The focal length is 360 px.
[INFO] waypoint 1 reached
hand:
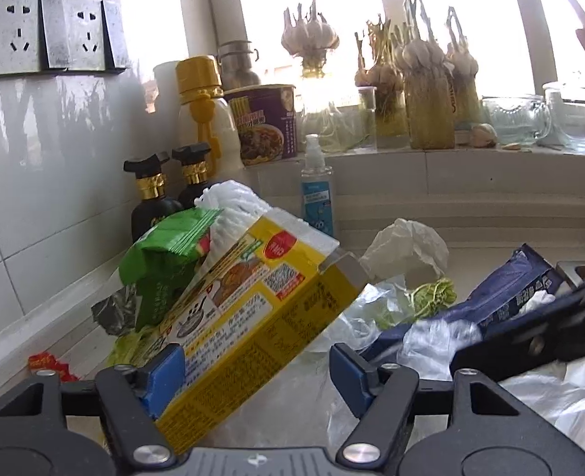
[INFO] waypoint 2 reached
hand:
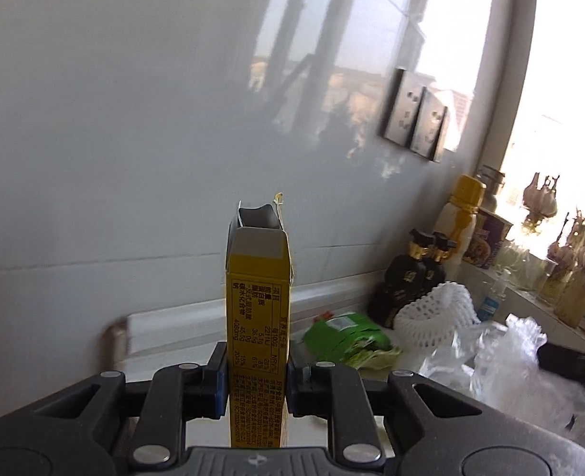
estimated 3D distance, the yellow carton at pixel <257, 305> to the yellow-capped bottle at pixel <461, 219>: 51 cm
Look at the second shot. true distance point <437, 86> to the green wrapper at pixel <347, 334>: 37 cm
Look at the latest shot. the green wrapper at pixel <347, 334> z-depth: 37 cm
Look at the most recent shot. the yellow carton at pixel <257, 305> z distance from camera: 11 cm
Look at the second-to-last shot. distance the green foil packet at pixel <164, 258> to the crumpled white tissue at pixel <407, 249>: 22 cm
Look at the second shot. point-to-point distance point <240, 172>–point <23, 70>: 19 cm
